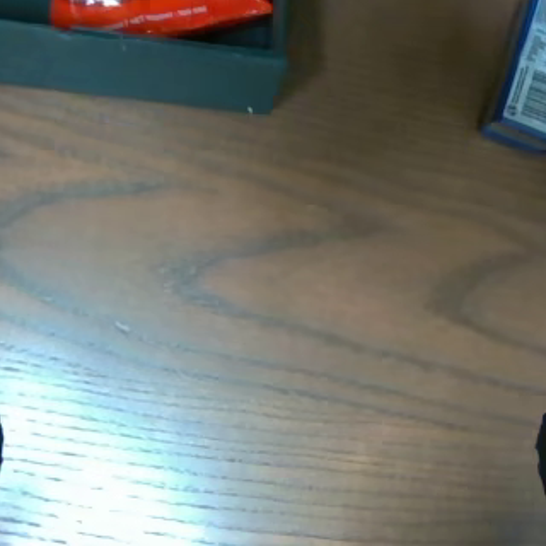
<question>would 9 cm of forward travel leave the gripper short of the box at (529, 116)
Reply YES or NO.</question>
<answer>YES</answer>
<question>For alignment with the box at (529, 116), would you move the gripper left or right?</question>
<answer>right</answer>
